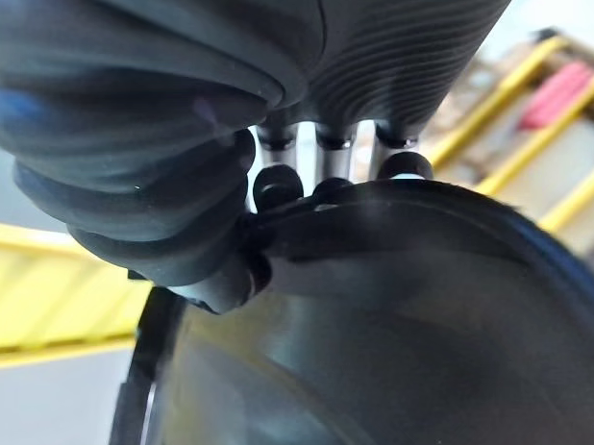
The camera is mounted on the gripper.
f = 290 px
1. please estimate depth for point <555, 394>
roughly 7.0 cm
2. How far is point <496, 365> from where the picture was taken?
roughly 7.7 cm
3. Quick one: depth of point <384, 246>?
roughly 9.3 cm
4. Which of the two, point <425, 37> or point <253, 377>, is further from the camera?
point <253, 377>
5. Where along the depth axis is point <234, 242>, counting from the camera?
roughly 8.3 cm
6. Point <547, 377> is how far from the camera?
roughly 7.2 cm
